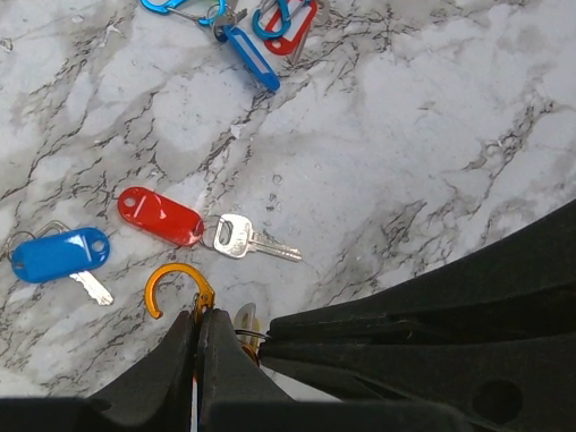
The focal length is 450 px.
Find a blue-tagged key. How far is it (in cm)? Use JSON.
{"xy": [68, 253], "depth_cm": 22.6}
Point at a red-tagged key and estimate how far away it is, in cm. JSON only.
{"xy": [144, 209], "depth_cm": 23.9}
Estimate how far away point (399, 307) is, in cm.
10.8
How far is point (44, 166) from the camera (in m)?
0.234
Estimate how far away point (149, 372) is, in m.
0.091
